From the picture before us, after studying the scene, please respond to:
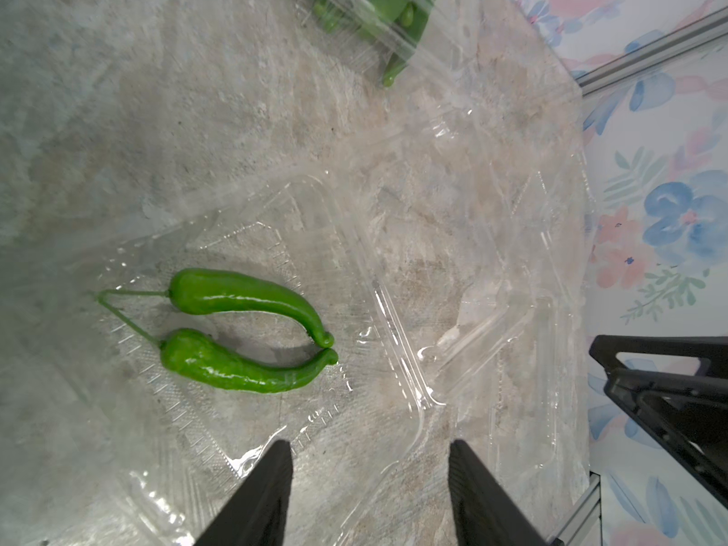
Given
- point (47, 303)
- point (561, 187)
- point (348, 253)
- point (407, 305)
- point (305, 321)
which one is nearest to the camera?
point (47, 303)

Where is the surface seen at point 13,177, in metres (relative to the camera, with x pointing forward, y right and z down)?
(0.129, -0.143, -0.036)

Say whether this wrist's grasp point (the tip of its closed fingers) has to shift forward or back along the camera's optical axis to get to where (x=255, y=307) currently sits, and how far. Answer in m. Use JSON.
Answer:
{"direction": "forward", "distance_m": 0.074}

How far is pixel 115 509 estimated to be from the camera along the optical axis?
0.466 feet

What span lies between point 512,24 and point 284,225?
41.8 centimetres

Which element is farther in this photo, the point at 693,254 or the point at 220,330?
the point at 693,254

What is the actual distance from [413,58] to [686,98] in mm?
560

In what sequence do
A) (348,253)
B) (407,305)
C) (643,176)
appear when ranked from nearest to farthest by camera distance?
(348,253), (407,305), (643,176)

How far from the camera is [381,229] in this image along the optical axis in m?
0.246

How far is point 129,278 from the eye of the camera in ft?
0.492

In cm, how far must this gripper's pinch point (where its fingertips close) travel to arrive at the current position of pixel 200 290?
10.7

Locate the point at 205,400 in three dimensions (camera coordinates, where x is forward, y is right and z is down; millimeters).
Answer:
(167, -86, 65)

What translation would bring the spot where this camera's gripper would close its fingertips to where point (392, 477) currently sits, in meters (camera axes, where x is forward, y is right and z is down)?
(0.149, 0.021, 0.103)

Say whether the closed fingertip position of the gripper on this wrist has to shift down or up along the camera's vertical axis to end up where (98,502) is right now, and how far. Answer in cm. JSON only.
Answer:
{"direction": "down", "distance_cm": 4.5}

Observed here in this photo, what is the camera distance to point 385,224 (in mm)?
248

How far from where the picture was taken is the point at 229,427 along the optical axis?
6.84 inches

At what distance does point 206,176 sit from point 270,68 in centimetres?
8.0

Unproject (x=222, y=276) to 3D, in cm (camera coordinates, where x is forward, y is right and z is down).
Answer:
(15.8, -7.2, 0.2)

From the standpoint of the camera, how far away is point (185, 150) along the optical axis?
0.546 ft

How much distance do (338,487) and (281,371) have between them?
0.328ft

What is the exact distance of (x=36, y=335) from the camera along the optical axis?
13.0cm

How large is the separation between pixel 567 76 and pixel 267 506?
0.695 metres

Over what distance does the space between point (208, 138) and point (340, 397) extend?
0.572ft

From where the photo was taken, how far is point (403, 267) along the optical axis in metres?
0.260

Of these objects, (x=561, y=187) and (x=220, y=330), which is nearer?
(x=220, y=330)

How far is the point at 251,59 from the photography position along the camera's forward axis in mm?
190

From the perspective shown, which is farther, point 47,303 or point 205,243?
point 205,243
